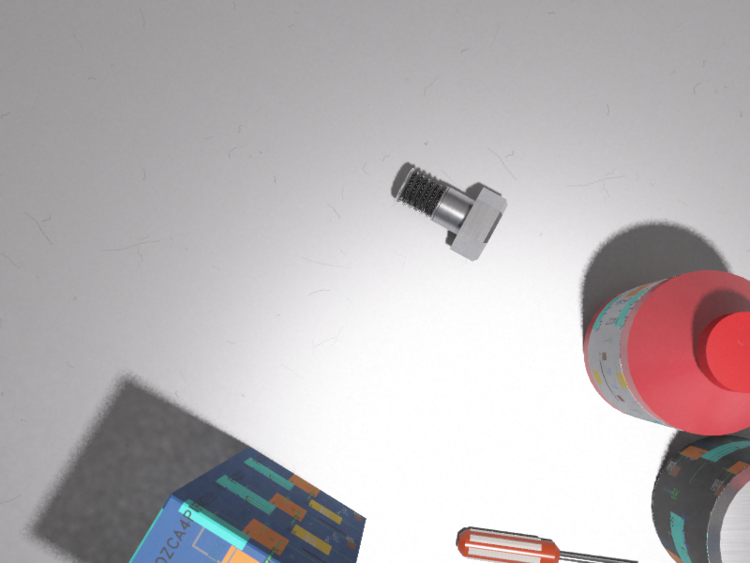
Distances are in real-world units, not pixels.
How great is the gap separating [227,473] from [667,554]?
238 mm

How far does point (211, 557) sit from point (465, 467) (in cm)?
21.9

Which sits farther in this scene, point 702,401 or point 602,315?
point 602,315

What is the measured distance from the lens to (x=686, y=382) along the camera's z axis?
434mm

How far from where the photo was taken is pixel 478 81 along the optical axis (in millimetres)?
580

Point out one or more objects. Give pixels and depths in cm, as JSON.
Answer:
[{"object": "screwdriver", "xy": [515, 549], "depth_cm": 55.0}, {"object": "bolt", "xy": [456, 212], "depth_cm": 55.1}]

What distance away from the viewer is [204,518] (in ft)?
1.23

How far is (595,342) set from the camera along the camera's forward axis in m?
0.53

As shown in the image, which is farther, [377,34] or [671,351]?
[377,34]

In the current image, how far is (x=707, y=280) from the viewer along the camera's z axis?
17.79 inches

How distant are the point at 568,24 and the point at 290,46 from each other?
0.482ft

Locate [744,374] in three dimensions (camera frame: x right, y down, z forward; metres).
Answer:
(0.136, 0.034, 0.407)

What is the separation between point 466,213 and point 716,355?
175 mm

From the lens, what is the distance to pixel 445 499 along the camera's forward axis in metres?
0.57

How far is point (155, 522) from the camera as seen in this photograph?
1.232ft

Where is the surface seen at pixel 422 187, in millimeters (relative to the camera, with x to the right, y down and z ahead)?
(24, -47, 556)

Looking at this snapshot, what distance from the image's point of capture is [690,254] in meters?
0.57

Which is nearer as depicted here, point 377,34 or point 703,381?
point 703,381
